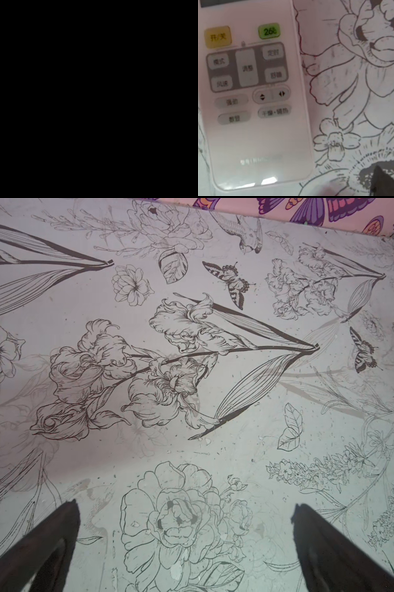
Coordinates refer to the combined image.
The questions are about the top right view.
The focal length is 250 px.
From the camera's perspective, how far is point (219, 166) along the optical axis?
0.135 meters

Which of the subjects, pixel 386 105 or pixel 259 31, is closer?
pixel 259 31

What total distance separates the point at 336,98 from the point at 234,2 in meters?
0.077

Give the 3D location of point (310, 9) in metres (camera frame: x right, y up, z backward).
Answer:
(0.008, 0.047, -0.140)

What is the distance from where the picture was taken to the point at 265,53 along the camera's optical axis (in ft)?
0.414

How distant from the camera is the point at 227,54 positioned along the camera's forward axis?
0.408 feet

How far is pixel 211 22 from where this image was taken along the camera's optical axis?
0.120 m

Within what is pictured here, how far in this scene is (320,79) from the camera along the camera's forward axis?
149 millimetres

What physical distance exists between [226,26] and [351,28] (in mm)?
70

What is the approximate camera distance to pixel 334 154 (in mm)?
160

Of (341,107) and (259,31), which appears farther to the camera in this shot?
(341,107)

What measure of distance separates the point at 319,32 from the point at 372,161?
7.6cm

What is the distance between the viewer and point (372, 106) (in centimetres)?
15.6

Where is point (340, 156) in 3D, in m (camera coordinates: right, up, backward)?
(0.024, -0.030, -0.160)

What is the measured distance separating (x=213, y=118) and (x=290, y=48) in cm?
5.2

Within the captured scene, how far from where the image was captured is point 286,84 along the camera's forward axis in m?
0.132
